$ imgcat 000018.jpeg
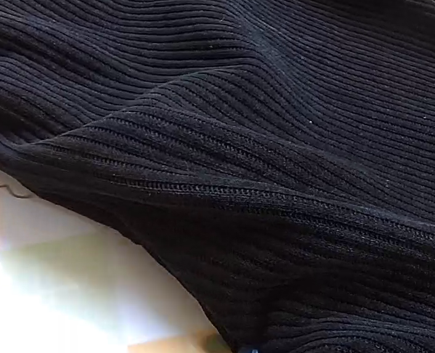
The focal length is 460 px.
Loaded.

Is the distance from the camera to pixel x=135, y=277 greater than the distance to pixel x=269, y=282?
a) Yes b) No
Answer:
a
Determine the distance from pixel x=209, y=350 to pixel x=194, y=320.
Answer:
0.5 inches
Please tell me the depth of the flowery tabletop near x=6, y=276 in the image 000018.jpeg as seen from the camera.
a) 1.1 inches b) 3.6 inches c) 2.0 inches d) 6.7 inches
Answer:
d
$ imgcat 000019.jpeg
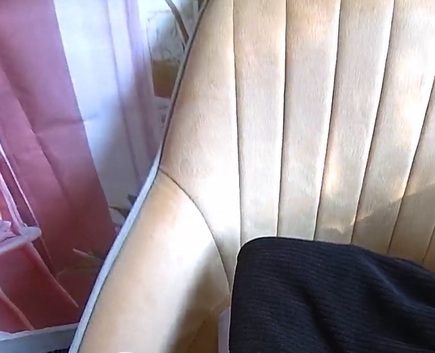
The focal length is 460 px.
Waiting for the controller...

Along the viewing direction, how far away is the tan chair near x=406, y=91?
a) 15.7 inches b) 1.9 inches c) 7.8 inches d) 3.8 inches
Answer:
a
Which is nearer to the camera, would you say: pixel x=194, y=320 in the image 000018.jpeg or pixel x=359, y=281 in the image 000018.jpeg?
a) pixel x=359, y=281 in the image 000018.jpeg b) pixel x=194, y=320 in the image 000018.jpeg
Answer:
a
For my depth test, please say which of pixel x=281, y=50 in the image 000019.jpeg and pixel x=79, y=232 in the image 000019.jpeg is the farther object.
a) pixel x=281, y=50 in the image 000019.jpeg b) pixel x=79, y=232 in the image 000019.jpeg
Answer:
b
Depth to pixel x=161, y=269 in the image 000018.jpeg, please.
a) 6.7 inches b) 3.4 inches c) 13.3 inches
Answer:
a
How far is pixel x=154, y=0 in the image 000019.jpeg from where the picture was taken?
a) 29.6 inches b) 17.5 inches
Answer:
b
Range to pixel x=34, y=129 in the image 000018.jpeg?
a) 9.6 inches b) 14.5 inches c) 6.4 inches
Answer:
c
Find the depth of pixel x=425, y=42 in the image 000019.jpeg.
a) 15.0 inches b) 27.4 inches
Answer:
a
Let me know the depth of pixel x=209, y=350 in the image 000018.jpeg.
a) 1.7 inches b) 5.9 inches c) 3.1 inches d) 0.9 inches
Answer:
b
